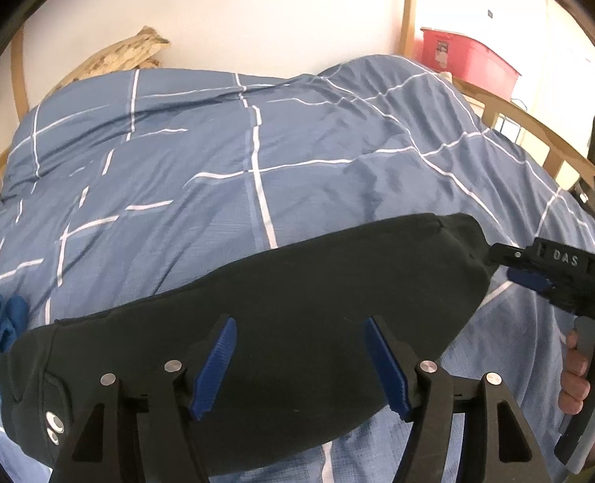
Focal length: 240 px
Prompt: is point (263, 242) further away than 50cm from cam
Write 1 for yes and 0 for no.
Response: 0

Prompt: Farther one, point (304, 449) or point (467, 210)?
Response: point (467, 210)

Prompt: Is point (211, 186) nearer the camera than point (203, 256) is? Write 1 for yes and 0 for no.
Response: 0

